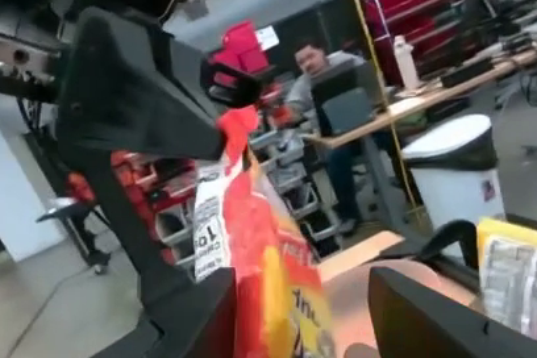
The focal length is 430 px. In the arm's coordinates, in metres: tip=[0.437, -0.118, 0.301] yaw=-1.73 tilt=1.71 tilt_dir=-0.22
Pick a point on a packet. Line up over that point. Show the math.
Packet: pixel (278, 299)
Going straight down, the gripper lands at: (308, 300)
Gap right in the image ≈ -0.007 m
Gap up in the image ≈ -0.006 m
Image right, in the arm's axes = (cos(yaw), sin(yaw)) = (cos(-1.73), sin(-1.73)) = (-0.159, -0.987)
Image up, in the arm's axes = (-sin(yaw), cos(yaw)) = (0.987, -0.159)
Move = gap right × image right + gap up × image up = -0.007 × (-0.159, -0.987) + (-0.006) × (0.987, -0.159) = (-0.005, 0.008) m
Goal = tip + move = (0.437, -0.118) + (-0.005, 0.008) = (0.432, -0.110) m
Distance to move = √((-0.005)² + 0.008²) = 0.009 m
Already lined up (within 0.02 m)? 0.009 < 0.02, so yes
